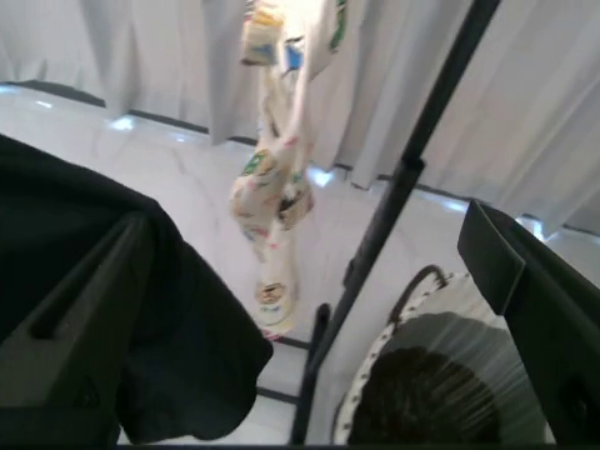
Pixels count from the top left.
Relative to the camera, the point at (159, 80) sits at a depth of 5 ft.
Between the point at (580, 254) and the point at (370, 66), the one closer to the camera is the point at (370, 66).
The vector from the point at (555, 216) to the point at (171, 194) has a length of 4 ft.
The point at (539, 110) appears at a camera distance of 4 ft.
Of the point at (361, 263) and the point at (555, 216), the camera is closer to the point at (361, 263).
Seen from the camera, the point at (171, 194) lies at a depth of 4 ft.
